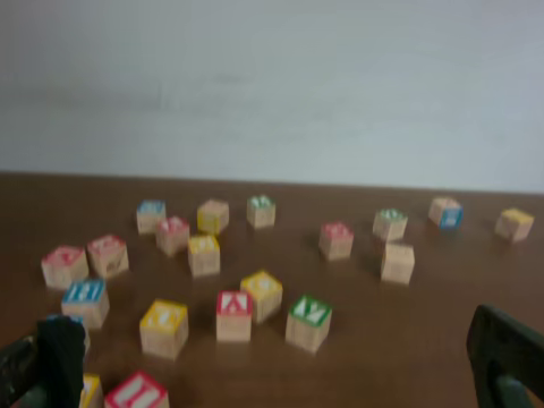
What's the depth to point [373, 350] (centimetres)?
32.5 cm, roughly.
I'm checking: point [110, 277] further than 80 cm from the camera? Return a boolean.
false
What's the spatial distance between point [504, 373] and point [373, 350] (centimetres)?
~26.5 cm
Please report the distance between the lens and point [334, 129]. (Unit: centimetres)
Roughly 60.0 cm.
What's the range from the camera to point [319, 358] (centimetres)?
Roughly 31.3 cm from the viewpoint.
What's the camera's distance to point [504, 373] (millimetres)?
I'd say 79 mm.
